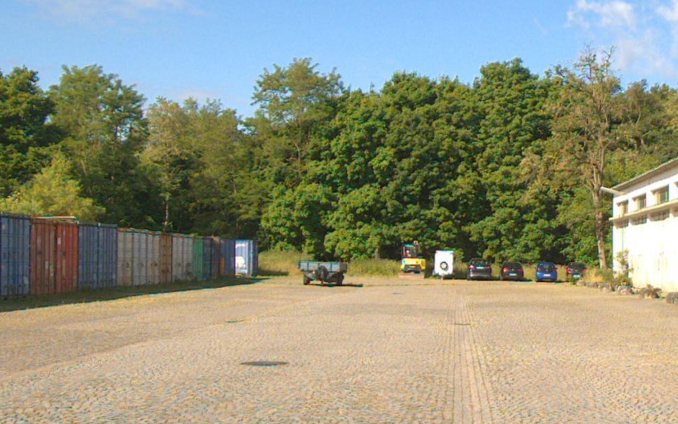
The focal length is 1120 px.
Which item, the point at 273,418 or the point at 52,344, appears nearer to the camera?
the point at 273,418

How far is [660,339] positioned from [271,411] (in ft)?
37.3

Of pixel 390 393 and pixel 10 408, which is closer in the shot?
pixel 10 408

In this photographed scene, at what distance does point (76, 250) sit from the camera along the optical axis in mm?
42802

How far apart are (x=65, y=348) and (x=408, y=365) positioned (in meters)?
6.51

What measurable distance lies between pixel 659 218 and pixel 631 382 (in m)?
41.0

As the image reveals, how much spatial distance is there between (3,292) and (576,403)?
27338mm

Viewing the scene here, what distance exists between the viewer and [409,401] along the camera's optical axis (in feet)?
39.7

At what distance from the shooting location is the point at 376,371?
50.3ft

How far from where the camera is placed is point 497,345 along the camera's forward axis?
20.2 meters

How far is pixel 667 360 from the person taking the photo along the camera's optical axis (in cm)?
1621

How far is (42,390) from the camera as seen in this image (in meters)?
13.5

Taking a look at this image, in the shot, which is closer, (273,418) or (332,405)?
(273,418)

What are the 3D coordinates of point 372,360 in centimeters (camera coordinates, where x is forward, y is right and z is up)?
(1712, 51, -218)

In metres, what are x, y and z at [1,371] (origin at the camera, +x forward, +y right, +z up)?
(15.90, -4.61, -2.11)

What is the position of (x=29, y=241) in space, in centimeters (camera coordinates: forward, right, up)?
(3825, -1014, -97)

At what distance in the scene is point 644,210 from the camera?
56.1m

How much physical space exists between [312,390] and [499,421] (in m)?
2.91

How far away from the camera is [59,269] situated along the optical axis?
41.0 metres

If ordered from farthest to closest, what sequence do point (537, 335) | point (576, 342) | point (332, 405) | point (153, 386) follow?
point (537, 335), point (576, 342), point (153, 386), point (332, 405)

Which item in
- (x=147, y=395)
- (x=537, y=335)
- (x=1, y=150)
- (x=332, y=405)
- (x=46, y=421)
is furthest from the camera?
(x=1, y=150)

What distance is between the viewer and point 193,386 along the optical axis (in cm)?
1359

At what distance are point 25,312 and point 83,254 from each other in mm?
12620
